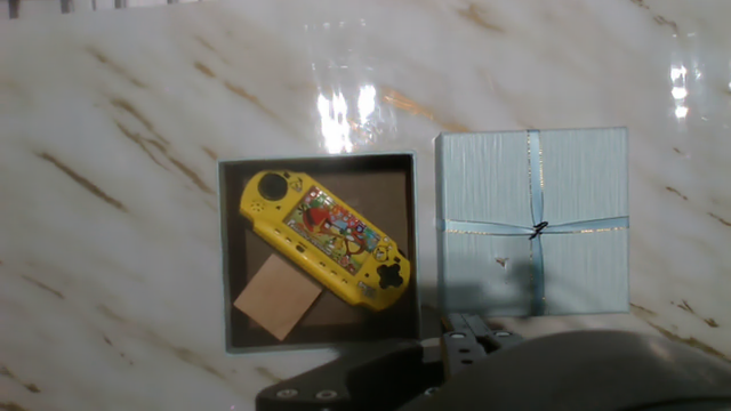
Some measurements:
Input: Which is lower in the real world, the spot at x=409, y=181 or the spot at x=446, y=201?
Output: spot at x=409, y=181
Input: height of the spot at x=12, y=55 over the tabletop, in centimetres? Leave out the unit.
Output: 0.0
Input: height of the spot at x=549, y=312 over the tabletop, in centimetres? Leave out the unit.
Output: 2.2
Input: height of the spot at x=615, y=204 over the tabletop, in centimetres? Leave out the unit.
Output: 3.0
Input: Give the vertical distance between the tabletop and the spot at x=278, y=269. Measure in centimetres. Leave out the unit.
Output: 5.0
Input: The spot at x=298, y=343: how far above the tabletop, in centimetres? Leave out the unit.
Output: 1.5
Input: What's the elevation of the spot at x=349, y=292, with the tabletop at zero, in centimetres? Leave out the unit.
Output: 5.0
